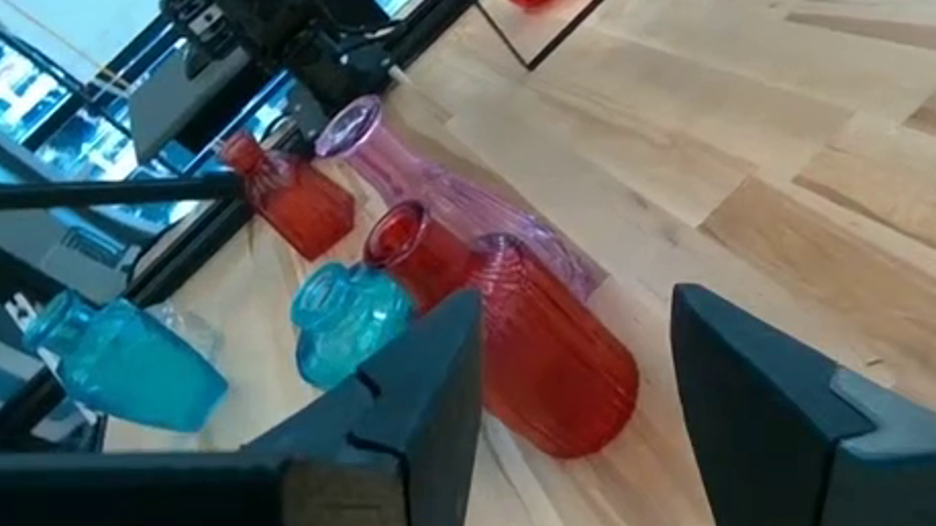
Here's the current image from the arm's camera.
**Which way should a wrist camera swing, right or left, to re-center its view from the small blue vase at column 139, row 376 to the pink vase at column 406, row 178?**
Right

**Counting pixel rows from the top of the image, which of the ribbed red vase at column 414, row 249 or the small blue vase at column 139, row 376 has the higher row index?**
The small blue vase

**If someone looks at this photo as it is, which side, left or right, should they search for the small blue vase at column 139, row 376?**
Left

**Would the ribbed red vase at column 414, row 249 lead if the small blue vase at column 139, row 376 and the ribbed red vase at column 414, row 249 got reeled in toward the camera together?**
Yes

**Starting a slow downward pan at the top of the picture, which would a viewer see before the other: the ribbed red vase at column 414, row 249 or the small blue vase at column 139, row 376?**
The ribbed red vase

